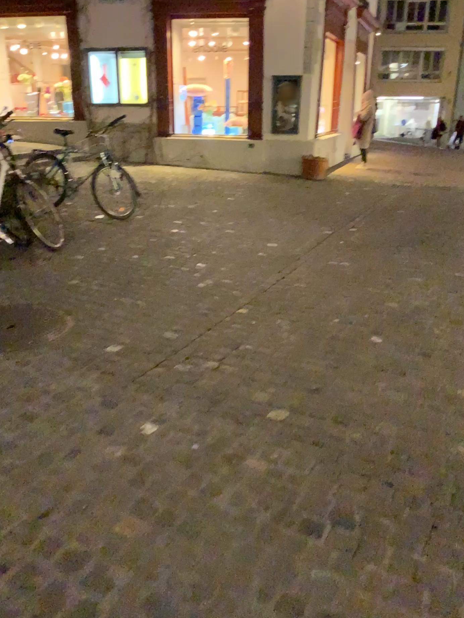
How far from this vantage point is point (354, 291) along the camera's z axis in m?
4.05

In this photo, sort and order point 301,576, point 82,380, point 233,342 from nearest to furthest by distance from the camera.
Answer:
point 301,576
point 82,380
point 233,342

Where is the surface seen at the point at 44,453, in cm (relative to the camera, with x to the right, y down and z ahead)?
(-75, 58, 214)

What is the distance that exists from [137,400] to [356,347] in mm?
1355

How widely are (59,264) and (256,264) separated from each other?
1727 millimetres

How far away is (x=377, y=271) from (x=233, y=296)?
1312mm

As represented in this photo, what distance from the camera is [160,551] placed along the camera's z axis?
1.65 meters

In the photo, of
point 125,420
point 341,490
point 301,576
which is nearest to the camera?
point 301,576

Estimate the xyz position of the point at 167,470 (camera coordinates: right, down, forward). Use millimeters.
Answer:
(-244, 617, 2051)

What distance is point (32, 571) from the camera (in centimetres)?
158

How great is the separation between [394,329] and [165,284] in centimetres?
181

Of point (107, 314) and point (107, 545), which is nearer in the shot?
point (107, 545)

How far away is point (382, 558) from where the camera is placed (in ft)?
5.30

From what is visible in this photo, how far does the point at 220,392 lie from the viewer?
2630mm

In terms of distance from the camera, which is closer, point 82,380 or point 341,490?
point 341,490

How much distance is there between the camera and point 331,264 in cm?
472

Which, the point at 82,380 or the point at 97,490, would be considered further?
the point at 82,380

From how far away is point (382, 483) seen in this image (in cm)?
200

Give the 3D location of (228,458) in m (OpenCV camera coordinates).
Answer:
(-0.01, 0.59, 2.13)

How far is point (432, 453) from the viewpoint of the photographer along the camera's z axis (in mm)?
2118

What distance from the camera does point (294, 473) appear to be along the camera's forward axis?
204cm

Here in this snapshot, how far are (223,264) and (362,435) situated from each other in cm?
276

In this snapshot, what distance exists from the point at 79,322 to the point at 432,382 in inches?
85.3
